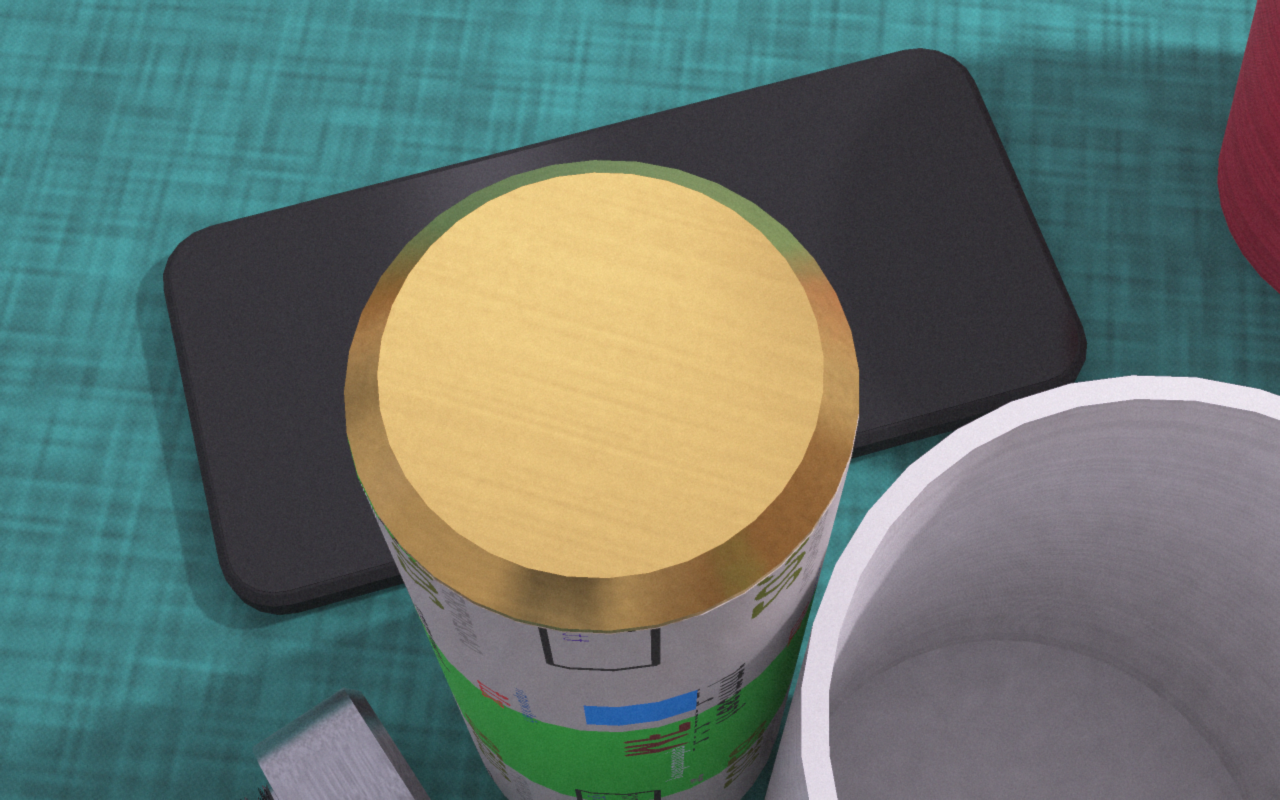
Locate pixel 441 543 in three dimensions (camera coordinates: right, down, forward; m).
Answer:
(-0.019, 0.014, 0.170)

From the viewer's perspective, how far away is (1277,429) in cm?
20.5

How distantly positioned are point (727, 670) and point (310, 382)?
141mm

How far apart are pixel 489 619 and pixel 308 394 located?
14.8 cm

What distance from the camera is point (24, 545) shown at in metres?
0.311

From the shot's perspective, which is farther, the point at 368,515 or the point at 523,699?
the point at 368,515

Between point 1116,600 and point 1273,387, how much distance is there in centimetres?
7.4

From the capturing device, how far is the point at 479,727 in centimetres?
24.0

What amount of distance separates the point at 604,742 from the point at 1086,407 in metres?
0.070

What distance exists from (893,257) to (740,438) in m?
0.158

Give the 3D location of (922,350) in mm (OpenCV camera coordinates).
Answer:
(51, -9, 315)

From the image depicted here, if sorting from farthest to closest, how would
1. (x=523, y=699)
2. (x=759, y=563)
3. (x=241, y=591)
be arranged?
1. (x=241, y=591)
2. (x=523, y=699)
3. (x=759, y=563)

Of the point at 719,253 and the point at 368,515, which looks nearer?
the point at 719,253

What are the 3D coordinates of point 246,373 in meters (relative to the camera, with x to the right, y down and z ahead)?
(-0.071, -0.005, 0.315)

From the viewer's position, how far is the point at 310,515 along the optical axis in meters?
0.304

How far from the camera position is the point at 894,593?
0.244m

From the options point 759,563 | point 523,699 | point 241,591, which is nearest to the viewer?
point 759,563

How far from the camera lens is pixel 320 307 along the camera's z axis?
32.0 cm

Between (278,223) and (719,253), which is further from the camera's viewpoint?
(278,223)

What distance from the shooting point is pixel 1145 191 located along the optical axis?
33.8 centimetres

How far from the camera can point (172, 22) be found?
0.356 m

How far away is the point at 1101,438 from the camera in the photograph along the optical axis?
21.5cm
